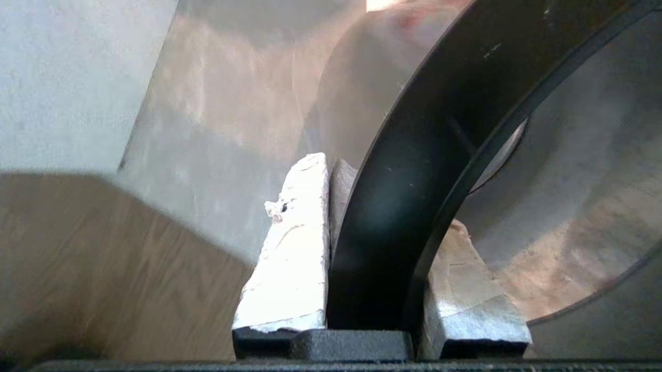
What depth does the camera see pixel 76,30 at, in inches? Around 15.1 inches.
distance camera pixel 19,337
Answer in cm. 58.7 centimetres or so.
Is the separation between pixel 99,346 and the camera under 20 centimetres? nope
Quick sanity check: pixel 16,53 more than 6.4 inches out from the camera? yep
